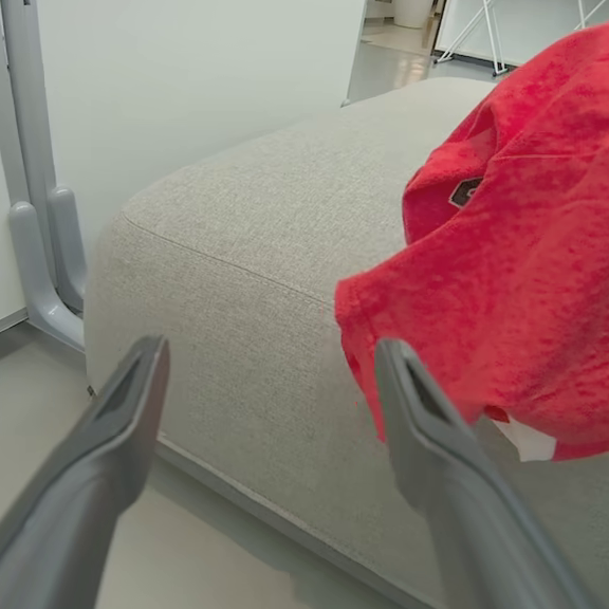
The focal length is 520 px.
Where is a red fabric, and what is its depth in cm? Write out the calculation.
Position in the image: (535, 293)
Endpoints: (486, 413), (593, 28)
Apparent size = √((593 − 486)² + (413 − 28)²) = 400 px
Physical size ≈ 16.3 cm
Depth = focal length × physical size ÷ apparent size = 520 × 16.3 ÷ 400 = 21.2 cm
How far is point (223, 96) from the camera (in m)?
0.968
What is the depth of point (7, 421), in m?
0.681
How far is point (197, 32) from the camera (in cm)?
84.4
